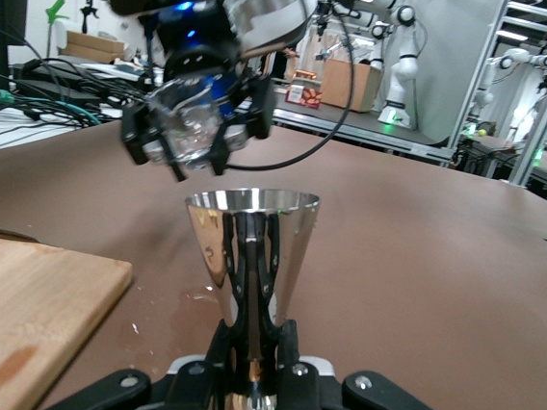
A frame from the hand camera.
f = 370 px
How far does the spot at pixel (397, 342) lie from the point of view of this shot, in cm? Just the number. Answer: 32.1
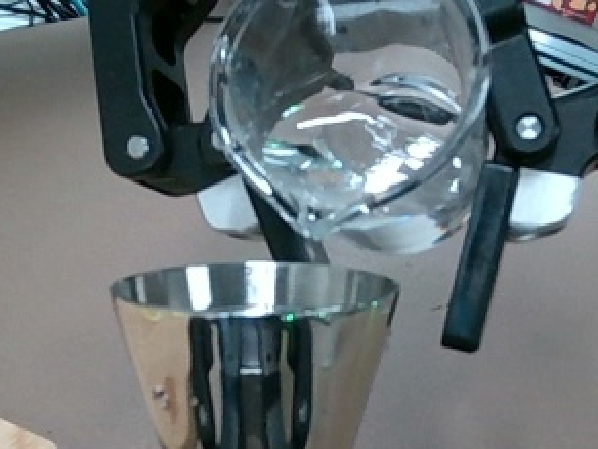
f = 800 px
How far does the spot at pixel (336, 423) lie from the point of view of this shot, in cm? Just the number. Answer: 11.0
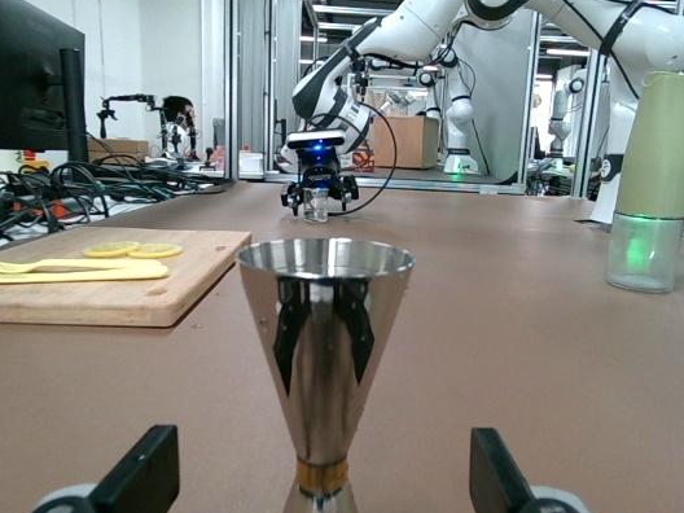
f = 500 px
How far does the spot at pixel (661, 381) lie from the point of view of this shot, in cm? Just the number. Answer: 32.3
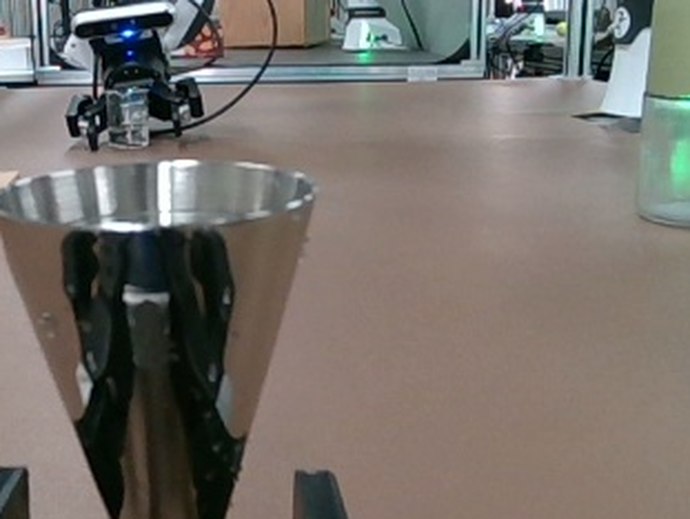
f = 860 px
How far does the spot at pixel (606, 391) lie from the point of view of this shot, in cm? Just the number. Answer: 34.0
